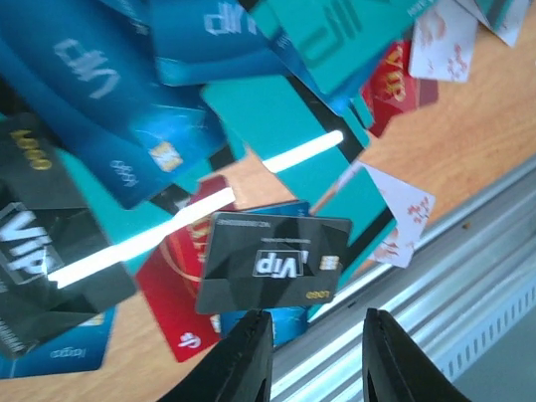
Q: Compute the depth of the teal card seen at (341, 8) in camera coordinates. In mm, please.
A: Looks like 182 mm.
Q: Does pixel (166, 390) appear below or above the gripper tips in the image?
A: In the image, pixel (166, 390) is below the gripper tips.
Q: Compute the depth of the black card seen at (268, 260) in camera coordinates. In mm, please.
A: Looks like 206 mm.
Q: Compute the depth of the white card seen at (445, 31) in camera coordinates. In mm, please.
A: Looks like 226 mm.
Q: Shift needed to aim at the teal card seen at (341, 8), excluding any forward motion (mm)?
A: Correction is 10 mm to the right and 70 mm up.
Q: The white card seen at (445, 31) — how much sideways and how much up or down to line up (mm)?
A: The move is 73 mm to the right and 58 mm up.
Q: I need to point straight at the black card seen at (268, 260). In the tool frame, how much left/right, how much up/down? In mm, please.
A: Aligning the claw with the black card seen at (268, 260) in the gripper's own frame takes 27 mm to the left and 50 mm down.
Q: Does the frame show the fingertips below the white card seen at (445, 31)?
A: Yes.
